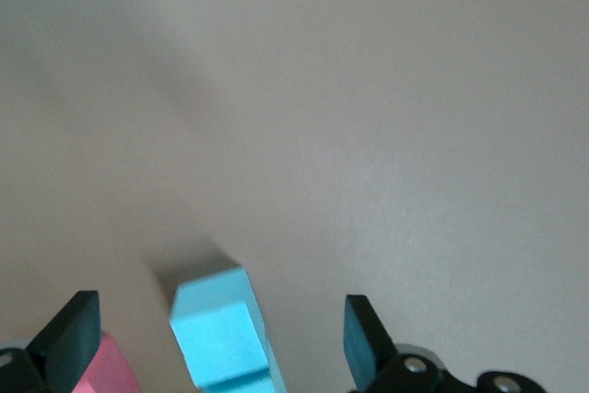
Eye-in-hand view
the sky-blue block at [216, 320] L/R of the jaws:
left
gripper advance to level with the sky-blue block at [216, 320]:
13.9 centimetres
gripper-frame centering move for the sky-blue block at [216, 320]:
left 1.4 centimetres; down 7.1 centimetres
